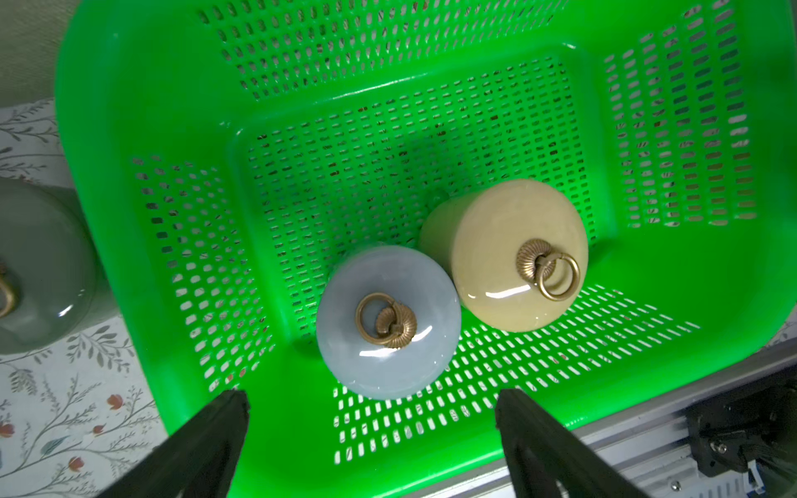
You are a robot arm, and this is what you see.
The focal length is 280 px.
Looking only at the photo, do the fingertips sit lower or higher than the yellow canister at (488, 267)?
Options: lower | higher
lower
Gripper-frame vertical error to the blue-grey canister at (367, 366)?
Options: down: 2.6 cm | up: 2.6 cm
down: 2.6 cm
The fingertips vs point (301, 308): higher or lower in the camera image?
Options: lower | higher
lower
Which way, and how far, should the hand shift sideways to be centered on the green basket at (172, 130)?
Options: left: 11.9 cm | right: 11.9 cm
left: 11.9 cm
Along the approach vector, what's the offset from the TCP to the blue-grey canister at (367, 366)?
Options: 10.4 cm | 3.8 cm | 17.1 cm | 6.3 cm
3.8 cm
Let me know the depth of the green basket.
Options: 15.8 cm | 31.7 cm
15.8 cm
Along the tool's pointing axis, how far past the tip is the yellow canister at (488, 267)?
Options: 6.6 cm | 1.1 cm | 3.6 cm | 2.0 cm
6.6 cm
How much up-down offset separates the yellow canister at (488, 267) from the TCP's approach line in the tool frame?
Up: 1.1 cm
